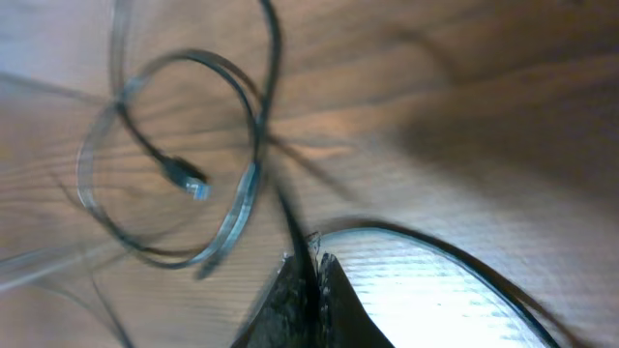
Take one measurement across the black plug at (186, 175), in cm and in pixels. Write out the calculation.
Actual size ≈ 2.0 cm
Edge pixels: (178, 187), (193, 166)
Size in pixels = √((193 − 178)² + (187 − 166)²) = 26 px
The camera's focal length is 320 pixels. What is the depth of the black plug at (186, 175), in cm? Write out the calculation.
Distance from the camera = focal length × actual size / size in pixels = 320 × 2.0 / 26 = 24.6 cm
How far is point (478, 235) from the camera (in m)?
0.141
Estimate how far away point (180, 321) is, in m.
0.242
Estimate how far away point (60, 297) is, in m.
0.336
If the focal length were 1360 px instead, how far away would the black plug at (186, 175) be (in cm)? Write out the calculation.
Distance from the camera = focal length × actual size / size in pixels = 1360 × 2.0 / 26 = 104.6 cm
